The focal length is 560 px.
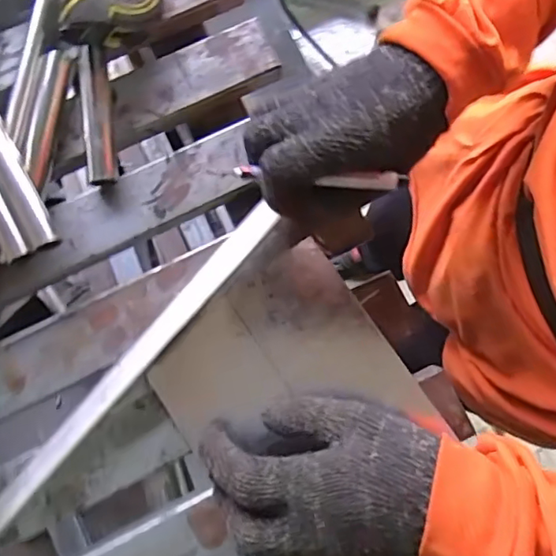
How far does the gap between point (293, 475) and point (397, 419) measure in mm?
73

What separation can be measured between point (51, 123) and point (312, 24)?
1.075 metres

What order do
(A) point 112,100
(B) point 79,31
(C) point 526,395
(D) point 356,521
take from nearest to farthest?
(D) point 356,521, (B) point 79,31, (A) point 112,100, (C) point 526,395

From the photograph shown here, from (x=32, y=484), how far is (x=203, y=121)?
0.285m

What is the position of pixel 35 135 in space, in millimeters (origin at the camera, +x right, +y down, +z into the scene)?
(-181, -108, 405)

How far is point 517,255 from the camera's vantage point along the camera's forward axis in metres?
0.398

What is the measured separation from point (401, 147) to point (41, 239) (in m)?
0.242

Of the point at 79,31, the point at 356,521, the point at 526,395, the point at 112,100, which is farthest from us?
the point at 526,395

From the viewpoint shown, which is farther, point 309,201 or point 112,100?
point 112,100

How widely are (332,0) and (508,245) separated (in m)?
1.141

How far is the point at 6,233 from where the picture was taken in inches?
14.98

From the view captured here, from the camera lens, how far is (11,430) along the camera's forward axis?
40.8 centimetres

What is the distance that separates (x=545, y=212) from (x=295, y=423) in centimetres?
20.6

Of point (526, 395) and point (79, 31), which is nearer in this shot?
point (79, 31)

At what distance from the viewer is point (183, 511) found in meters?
0.400

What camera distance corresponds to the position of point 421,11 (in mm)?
328

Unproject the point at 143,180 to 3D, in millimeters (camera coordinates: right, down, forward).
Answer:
(-102, -75, 417)

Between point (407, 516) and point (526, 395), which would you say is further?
point (526, 395)

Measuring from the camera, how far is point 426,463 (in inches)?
13.30

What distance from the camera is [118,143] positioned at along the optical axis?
432 mm

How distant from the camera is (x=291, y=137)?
1.090ft

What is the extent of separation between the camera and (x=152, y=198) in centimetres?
41.5

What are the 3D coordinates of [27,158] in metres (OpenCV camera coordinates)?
(-0.184, -0.089, 0.402)
